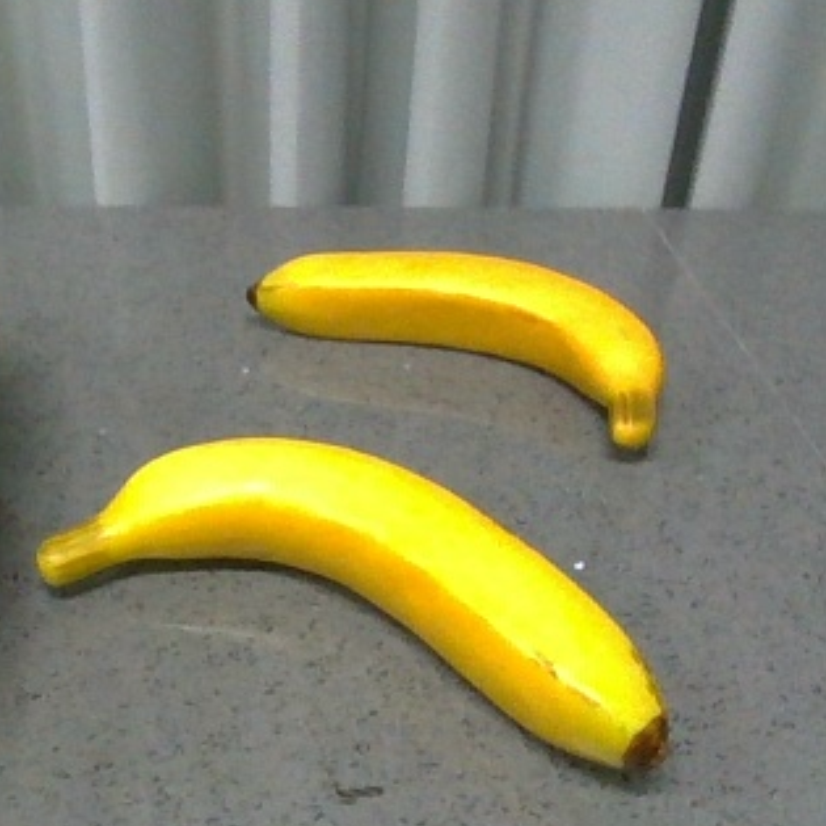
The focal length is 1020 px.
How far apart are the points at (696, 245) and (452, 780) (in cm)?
43.0
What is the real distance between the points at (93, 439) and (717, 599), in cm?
24.0
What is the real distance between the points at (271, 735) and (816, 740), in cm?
15.4
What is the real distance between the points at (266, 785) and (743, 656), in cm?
15.5
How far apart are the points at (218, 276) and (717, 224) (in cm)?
30.8
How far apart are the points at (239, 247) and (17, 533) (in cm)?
26.9
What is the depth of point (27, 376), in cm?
45.8
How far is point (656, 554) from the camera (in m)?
0.355
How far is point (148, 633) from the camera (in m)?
0.324
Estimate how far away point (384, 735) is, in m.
0.289
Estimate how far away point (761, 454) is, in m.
0.404
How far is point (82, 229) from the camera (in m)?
0.611
